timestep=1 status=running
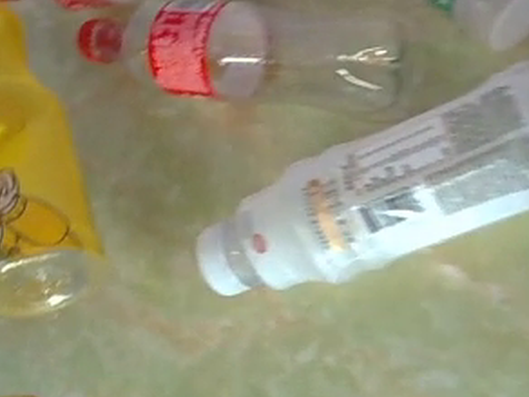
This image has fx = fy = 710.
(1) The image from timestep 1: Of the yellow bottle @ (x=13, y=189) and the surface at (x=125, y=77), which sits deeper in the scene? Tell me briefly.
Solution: the surface at (x=125, y=77)
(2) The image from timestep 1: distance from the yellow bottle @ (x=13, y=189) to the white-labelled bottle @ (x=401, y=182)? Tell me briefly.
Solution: That's roughly 196 millimeters.
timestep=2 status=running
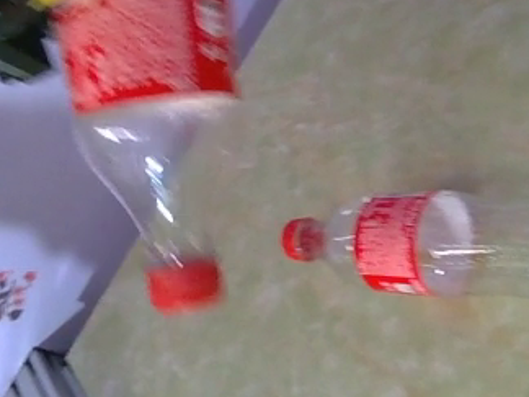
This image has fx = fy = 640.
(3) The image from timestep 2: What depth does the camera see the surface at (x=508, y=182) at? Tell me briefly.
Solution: 388 millimeters, roughly.
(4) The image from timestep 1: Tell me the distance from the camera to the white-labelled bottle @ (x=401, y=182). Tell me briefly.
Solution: 320 millimeters.
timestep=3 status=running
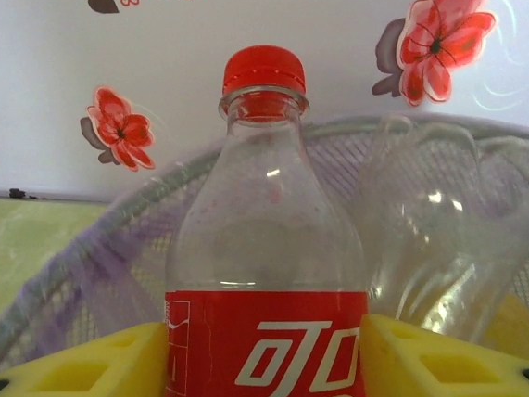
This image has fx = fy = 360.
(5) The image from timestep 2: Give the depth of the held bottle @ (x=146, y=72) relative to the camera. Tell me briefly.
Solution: About 231 millimeters.
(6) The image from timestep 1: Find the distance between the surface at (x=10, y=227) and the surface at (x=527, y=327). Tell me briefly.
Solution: Estimated: 258 millimeters.
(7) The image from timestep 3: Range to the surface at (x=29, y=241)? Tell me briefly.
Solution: That's 455 millimeters.
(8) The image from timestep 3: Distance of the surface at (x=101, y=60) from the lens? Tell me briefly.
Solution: Its depth is about 345 millimeters.
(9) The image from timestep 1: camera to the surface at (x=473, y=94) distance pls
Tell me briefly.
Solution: I'd estimate 317 millimeters.
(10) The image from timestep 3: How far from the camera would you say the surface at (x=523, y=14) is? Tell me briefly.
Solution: Its depth is about 283 millimeters.
